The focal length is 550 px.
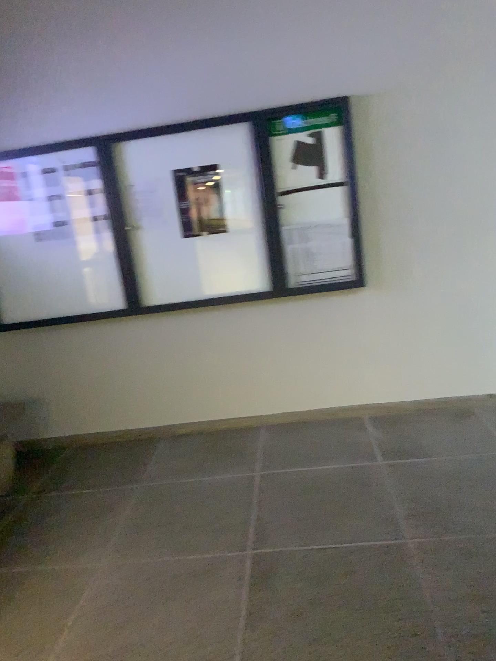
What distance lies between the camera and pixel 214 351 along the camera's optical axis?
364 cm

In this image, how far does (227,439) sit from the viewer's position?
11.7 ft

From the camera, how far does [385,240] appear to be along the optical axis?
3.40 meters

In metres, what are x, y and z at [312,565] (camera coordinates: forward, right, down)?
(2.23, 0.27, 0.98)

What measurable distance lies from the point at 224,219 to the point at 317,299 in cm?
78

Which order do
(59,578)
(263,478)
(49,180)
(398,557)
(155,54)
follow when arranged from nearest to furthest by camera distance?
(398,557)
(59,578)
(263,478)
(155,54)
(49,180)

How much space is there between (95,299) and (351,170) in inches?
71.8

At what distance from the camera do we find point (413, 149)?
326 centimetres

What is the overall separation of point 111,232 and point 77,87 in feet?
2.88

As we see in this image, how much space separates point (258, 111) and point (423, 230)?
1.23 meters

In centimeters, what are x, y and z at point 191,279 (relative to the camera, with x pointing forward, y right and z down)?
(354, -36, -29)

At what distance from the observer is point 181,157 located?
11.0 feet

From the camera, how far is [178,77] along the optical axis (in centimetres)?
327

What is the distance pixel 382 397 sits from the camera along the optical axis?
3619 millimetres

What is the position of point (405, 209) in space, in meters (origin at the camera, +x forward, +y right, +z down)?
(3.34, 0.97, -0.70)

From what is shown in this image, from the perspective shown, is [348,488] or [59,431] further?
[59,431]

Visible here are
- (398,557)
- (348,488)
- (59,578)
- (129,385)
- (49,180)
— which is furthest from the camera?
(129,385)

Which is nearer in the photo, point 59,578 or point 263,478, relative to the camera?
point 59,578

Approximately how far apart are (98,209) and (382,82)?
6.16 feet

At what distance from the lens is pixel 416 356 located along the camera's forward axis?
11.6ft

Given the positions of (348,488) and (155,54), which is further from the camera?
(155,54)

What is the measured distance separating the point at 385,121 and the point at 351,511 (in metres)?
2.21

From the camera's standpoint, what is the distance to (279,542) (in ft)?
7.91
